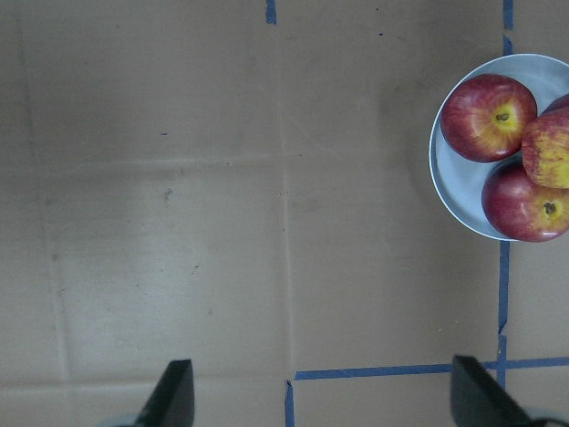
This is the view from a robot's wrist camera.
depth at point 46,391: 18.3 inches
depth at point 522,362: 18.4 inches
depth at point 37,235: 17.5 inches
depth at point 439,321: 18.2 inches
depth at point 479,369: 5.2 inches
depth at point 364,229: 17.6 inches
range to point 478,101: 14.2 inches
